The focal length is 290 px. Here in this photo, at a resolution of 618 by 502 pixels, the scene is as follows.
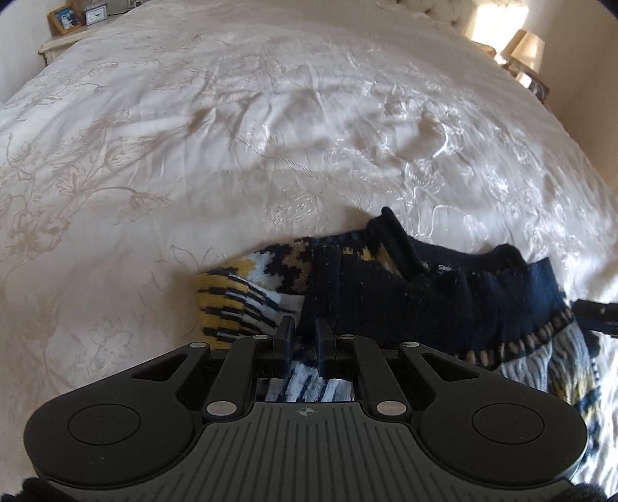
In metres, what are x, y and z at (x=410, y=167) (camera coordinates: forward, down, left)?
(0.306, -0.103, -0.117)

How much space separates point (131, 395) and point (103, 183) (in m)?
0.216

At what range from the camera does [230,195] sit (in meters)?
0.220

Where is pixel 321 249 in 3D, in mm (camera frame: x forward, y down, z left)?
(194, -5, -9)

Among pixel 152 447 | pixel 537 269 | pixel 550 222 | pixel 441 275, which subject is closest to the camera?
pixel 152 447

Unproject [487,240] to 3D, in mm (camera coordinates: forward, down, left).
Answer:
(270, -18, -195)

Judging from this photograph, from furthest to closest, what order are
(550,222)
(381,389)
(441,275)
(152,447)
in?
(550,222) → (441,275) → (381,389) → (152,447)

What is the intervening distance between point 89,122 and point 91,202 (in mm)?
144

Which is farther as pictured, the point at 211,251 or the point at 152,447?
the point at 211,251

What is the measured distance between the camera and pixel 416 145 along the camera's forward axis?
1.105 feet

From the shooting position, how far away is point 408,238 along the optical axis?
0.223 m

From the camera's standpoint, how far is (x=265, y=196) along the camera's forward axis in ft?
0.746

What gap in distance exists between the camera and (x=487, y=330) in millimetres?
197

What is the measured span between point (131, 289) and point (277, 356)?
0.124 metres

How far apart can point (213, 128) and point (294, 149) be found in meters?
0.087

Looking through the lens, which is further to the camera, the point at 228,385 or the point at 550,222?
the point at 550,222

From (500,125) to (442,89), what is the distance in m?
0.165

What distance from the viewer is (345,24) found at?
661 millimetres

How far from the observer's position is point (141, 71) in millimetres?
315

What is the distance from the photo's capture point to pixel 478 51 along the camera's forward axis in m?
0.886

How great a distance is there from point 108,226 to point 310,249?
0.508 feet

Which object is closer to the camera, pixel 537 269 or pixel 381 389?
pixel 381 389

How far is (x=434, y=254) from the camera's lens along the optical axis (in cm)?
23.1
